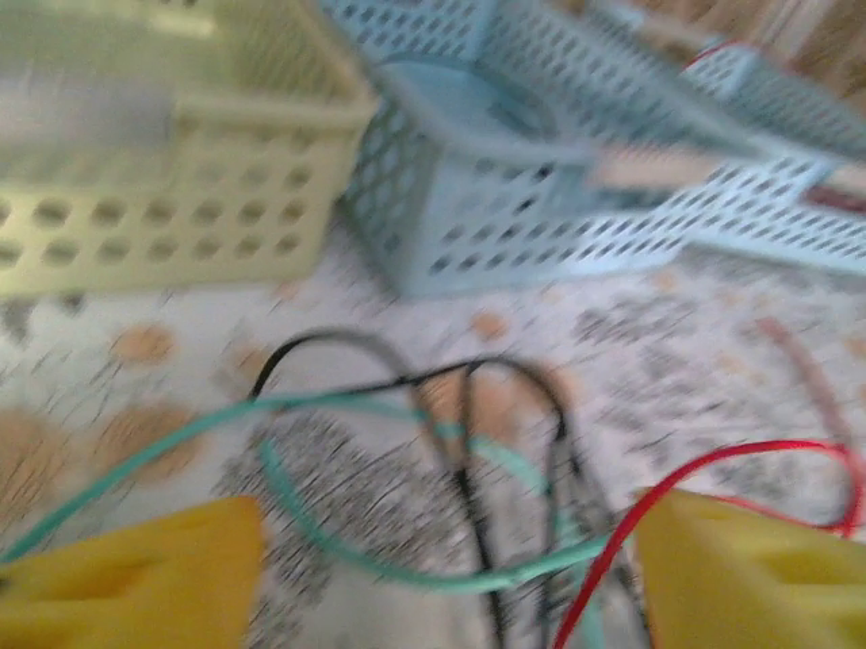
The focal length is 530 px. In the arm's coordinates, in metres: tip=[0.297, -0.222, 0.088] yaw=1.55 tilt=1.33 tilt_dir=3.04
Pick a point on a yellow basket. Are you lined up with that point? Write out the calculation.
Yellow basket: at (251, 179)
Where the gripper would land if lowered straight down: (370, 648)
Offset right in the picture ≈ -0.064 m
Offset up in the picture ≈ 0.115 m
Picture right, in the arm's axes = (cos(yaw), sin(yaw)) = (cos(1.55), sin(1.55)) = (0.021, 1.000)
Picture up, in the arm's axes = (-sin(yaw), cos(yaw)) = (-1.000, 0.021)
Move = offset right · picture right + offset up · picture up = -0.064 · (0.021, 1.000) + 0.115 · (-1.000, 0.021) = (-0.116, -0.062) m
Target = tip + move = (0.297, -0.222) + (-0.116, -0.062) = (0.181, -0.284) m
Distance to move = √((-0.116)² + (-0.062)²) = 0.132 m
Lined up (within 0.02 m)? 0.132 ≥ 0.02, so no
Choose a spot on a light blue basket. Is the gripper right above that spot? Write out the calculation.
Light blue basket: at (474, 195)
Where the gripper would land if lowered straight down: (370, 648)
Offset right in the picture ≈ 0.012 m
Offset up in the picture ≈ 0.131 m
Picture right, in the arm's axes = (cos(yaw), sin(yaw)) = (cos(1.55), sin(1.55)) = (0.021, 1.000)
Picture up, in the arm's axes = (-sin(yaw), cos(yaw)) = (-1.000, 0.021)
Move = offset right · picture right + offset up · picture up = 0.012 · (0.021, 1.000) + 0.131 · (-1.000, 0.021) = (-0.131, 0.015) m
Target = tip + move = (0.297, -0.222) + (-0.131, 0.015) = (0.166, -0.207) m
Distance to move = √((-0.131)² + 0.015²) = 0.132 m
Lined up (within 0.02 m)? 0.132 ≥ 0.02, so no
